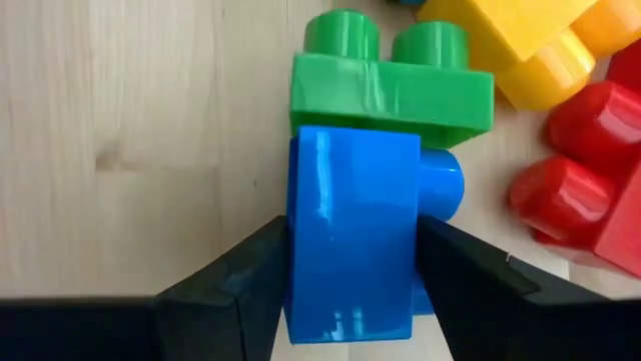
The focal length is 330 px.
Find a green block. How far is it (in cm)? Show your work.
Pixel: (417, 94)
Endpoints: (294, 68), (493, 90)
Apparent size = sqrt((493 - 294)**2 + (90 - 68)**2) = 200 px
Actual size ~ 6.0 cm
Depth = focal length * actual size / apparent size = 330 * 6.0 / 200 = 9.9 cm
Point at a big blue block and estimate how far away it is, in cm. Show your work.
Pixel: (366, 179)
Endpoints: (372, 339), (376, 131)
Apparent size = sqrt((376 - 372)**2 + (339 - 131)**2) = 208 px
Actual size ~ 6.0 cm
Depth = focal length * actual size / apparent size = 330 * 6.0 / 208 = 9.5 cm
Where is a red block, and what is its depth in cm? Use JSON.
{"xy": [575, 194], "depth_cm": 10.7}
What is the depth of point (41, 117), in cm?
12.1
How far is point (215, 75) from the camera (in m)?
0.125
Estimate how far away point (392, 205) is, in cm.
9.4
